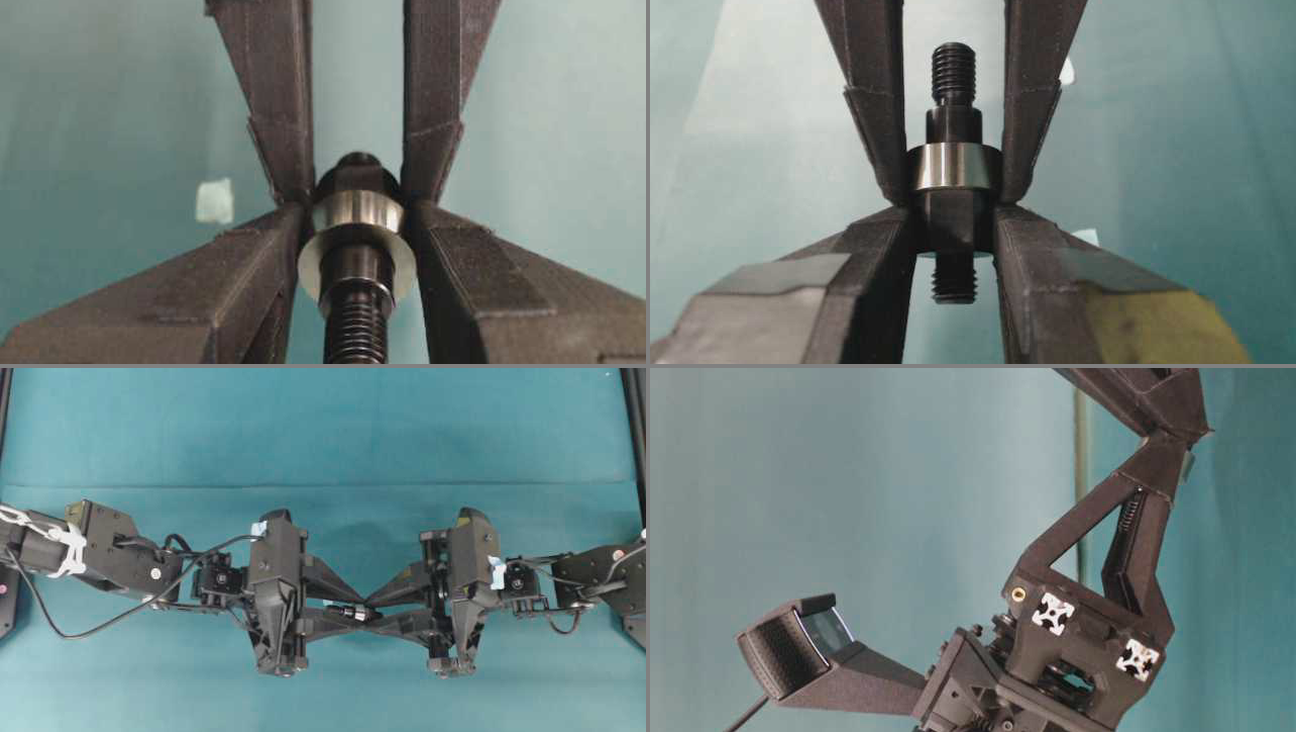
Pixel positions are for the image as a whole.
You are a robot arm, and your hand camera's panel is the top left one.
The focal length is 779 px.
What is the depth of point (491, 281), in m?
0.101
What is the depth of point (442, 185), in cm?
16.5
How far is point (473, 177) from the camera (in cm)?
28.8
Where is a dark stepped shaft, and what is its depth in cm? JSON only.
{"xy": [357, 326], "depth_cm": 14.7}
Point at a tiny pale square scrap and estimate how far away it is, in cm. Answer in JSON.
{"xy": [214, 201], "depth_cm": 26.5}
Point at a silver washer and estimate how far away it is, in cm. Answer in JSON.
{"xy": [311, 267], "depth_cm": 16.4}
